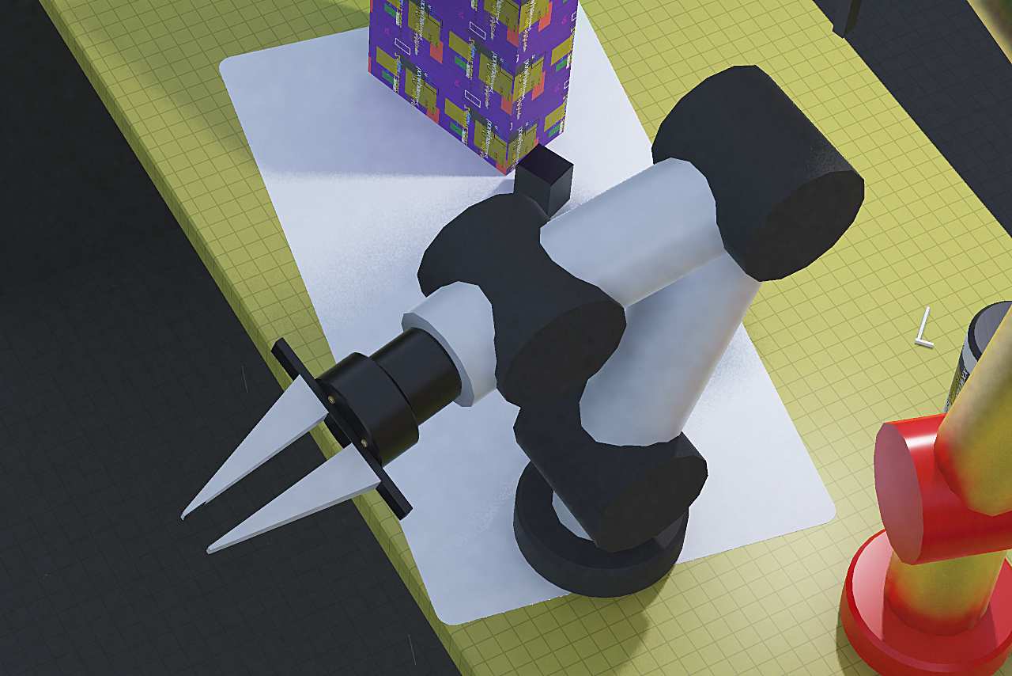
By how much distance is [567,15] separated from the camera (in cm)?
217.3

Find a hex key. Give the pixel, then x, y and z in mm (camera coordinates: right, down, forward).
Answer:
(922, 329), at (317, -6, 2186)

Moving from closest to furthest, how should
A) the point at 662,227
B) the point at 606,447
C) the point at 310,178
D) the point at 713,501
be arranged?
the point at 662,227 < the point at 606,447 < the point at 713,501 < the point at 310,178

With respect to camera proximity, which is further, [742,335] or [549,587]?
[742,335]

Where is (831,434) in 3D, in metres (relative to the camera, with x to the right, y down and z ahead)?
(0.241, 0.072, 2.125)

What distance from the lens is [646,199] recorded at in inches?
70.99

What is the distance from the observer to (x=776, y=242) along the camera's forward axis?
5.892 ft

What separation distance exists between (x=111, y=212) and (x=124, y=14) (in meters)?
0.83

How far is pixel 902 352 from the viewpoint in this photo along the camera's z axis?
217.6 centimetres

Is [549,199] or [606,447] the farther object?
[549,199]

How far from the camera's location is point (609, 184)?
7.417 ft

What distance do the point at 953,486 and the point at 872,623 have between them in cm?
18.2

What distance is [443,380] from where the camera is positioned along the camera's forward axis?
179.3 centimetres

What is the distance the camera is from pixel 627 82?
7.640 ft

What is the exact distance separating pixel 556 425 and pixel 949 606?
0.964 ft

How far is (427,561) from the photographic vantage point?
2.04 meters

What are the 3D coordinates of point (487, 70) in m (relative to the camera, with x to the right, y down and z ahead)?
(-0.014, -0.204, 2.191)

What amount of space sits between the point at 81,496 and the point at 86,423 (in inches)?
3.70
